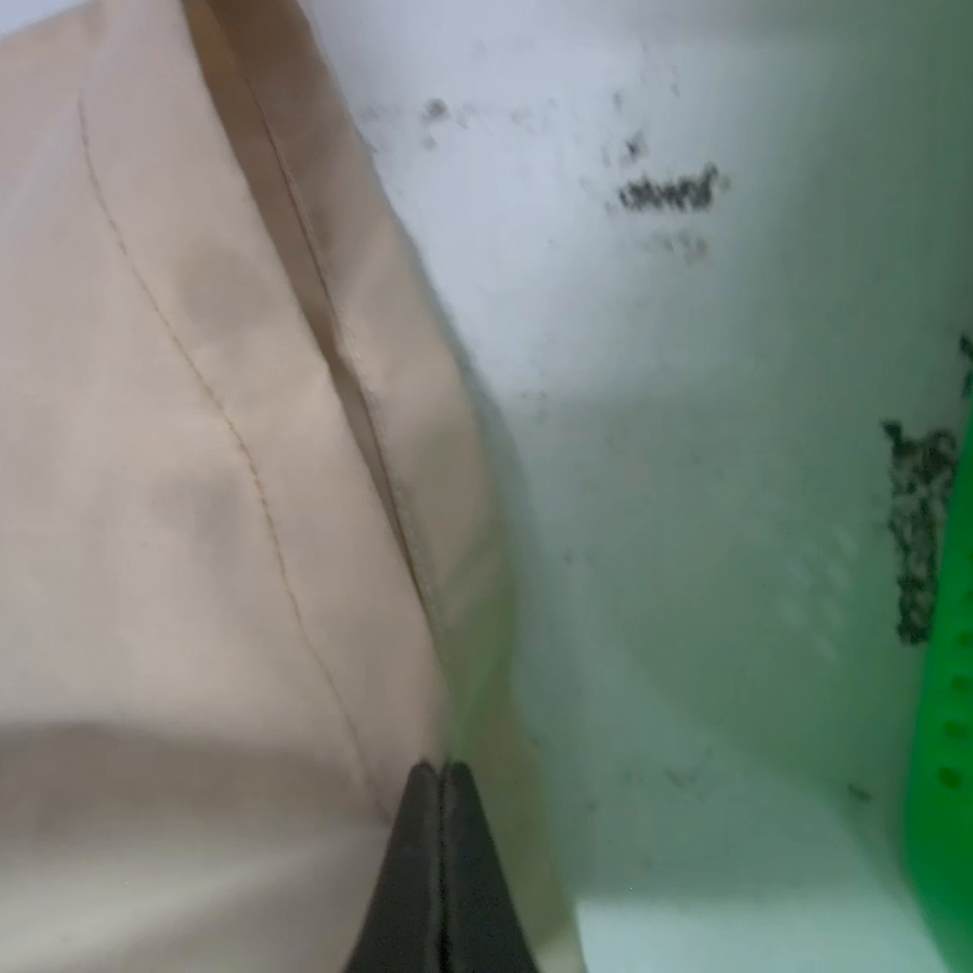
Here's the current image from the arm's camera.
**Question:** Suppose the picture is rotated 270 degrees counterclockwise. Is the beige cloth at (143,599) then in the top or bottom half?
**Answer:** Top

**Question:** To approach the beige cloth at (143,599), should a gripper at the image's centre head right or left in the picture?
**Answer:** Left

